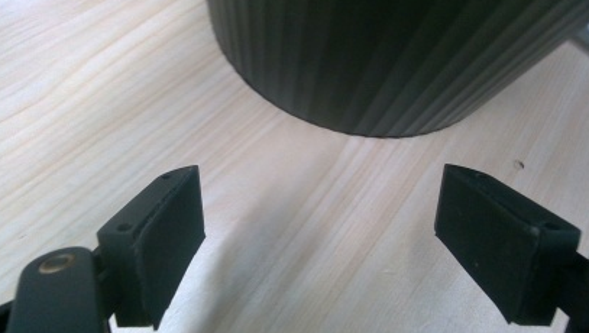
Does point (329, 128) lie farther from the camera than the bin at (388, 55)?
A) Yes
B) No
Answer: A
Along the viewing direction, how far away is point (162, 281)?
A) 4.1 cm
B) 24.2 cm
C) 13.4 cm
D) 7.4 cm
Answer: D
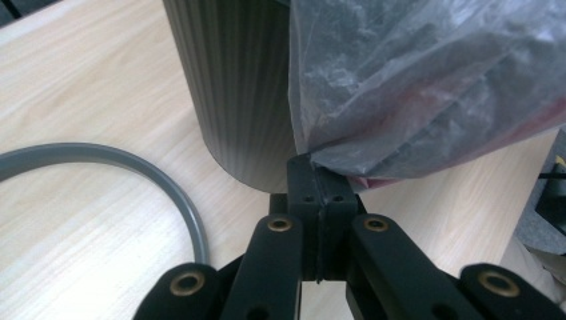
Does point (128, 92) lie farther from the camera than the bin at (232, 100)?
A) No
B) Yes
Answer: B
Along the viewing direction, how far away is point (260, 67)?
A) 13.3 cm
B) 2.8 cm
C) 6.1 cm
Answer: A
